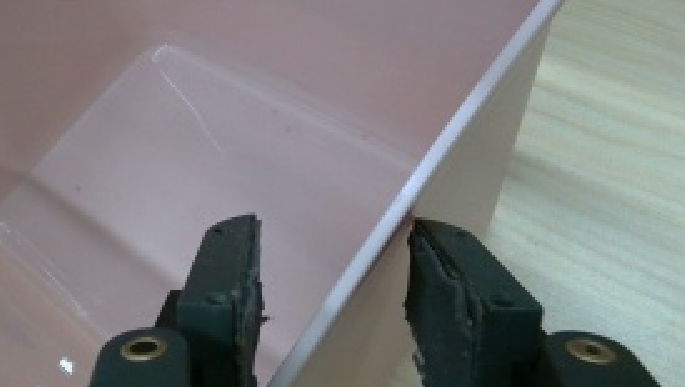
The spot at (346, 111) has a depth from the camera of 0.252 m.
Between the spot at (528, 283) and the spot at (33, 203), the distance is 0.231 m.
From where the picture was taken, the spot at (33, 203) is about 0.257 m away.
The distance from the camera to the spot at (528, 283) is 0.212 m.
